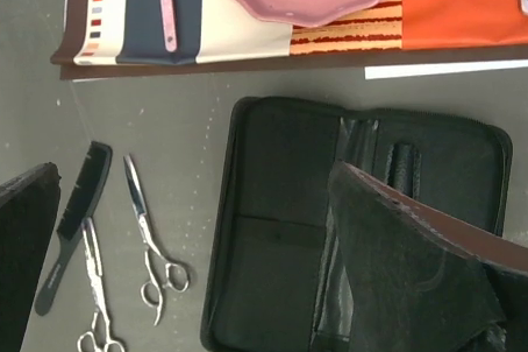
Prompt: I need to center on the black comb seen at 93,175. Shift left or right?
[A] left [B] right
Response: A

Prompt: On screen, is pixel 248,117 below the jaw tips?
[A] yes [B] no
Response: B

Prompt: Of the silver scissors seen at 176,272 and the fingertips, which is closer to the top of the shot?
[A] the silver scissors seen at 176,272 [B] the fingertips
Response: B

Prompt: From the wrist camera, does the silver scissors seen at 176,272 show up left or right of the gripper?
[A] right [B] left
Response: B

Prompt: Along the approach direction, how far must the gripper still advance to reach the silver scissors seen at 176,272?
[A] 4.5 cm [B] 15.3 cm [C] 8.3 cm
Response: C

